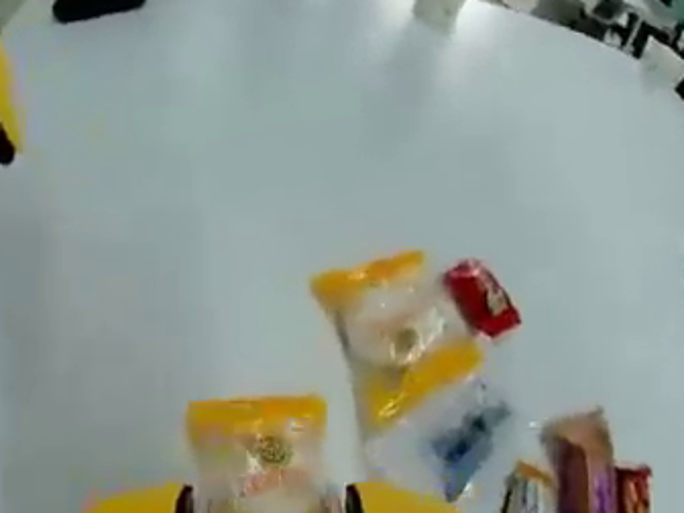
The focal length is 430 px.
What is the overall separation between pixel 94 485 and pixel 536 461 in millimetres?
186

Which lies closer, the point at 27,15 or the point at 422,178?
the point at 422,178

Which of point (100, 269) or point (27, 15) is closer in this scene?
point (100, 269)

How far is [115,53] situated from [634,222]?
1.458ft

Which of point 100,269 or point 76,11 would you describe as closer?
point 100,269

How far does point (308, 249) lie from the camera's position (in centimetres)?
20.8

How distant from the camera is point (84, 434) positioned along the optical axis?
132 millimetres

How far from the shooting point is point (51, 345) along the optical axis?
0.487ft

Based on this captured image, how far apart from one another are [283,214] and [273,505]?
0.460 ft

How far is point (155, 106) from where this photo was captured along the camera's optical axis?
250 mm

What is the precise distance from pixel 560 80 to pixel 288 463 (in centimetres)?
50.3

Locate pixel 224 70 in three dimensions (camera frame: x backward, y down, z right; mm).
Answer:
(-289, -139, -81)

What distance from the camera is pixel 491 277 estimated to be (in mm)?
211

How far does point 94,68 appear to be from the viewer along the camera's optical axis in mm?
268

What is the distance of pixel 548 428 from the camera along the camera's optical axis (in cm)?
17.9

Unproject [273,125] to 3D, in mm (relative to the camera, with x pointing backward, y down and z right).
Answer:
(-259, -82, -41)

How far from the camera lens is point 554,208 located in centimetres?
27.8

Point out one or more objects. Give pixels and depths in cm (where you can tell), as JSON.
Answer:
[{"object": "clear-blue packet", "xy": [467, 438]}, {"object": "small red packet", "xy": [483, 296], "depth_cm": 20.0}]
